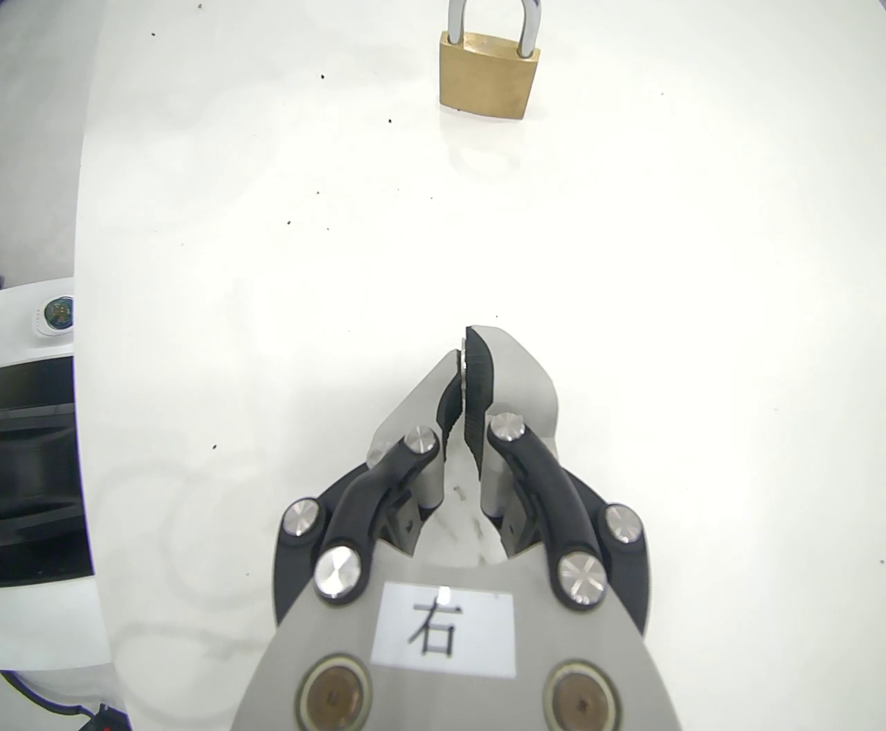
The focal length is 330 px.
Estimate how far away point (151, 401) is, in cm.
13.7
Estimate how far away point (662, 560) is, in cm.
12.9
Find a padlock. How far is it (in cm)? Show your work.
Location: (489, 76)
Edges: (439, 56), (538, 60)
Apparent size = √((538 − 439)² + (60 − 56)²) = 99 px
Physical size ≈ 4.4 cm
Depth = focal length × physical size ÷ apparent size = 330 × 4.4 ÷ 99 = 14.7 cm
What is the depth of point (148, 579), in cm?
12.5
